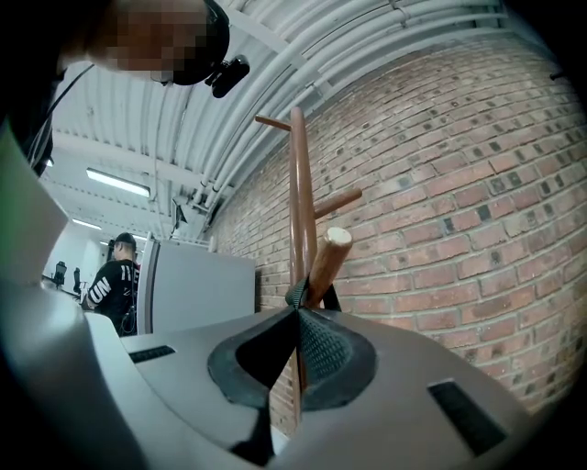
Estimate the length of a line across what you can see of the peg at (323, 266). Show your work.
True size ≈ 2.0 cm
Edge pixels: (313, 261), (337, 274)
Size in the image = √((337 - 313)² + (274 - 261)²) = 27 px
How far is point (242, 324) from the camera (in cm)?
7.1
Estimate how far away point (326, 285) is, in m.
0.10
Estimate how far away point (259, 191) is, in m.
1.12
